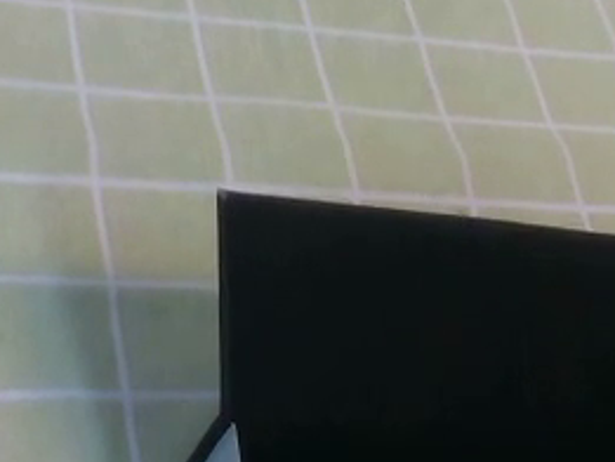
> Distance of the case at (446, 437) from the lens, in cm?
39.8 cm
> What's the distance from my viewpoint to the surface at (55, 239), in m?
0.457 m
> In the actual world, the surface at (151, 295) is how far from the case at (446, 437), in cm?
11.3 cm
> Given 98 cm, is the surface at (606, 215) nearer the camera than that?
yes
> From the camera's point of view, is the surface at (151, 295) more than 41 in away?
no
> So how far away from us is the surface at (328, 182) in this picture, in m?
0.512 m
